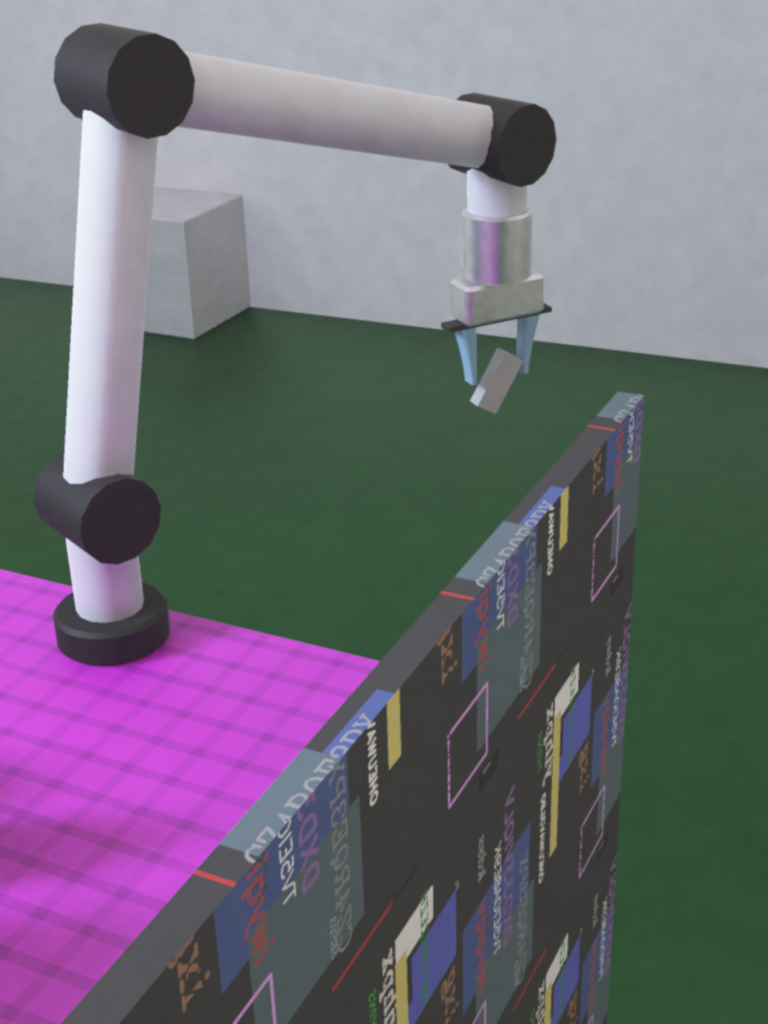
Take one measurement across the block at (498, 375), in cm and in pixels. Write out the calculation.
Actual size ≈ 6.5 cm
Edges: (482, 407), (510, 353)
Size in pixels = √((510 - 482)² + (407 - 353)²) = 61 px
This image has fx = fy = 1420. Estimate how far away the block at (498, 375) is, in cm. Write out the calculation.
Depth = focal length · actual size / size in pixels = 1420 · 6.5 / 61 = 151.3 cm
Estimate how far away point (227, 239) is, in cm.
400.4
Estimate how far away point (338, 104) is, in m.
1.238
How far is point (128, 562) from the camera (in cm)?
126.0
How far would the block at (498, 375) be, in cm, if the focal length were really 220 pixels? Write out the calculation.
Depth = focal length · actual size / size in pixels = 220 · 6.5 / 61 = 23.4 cm
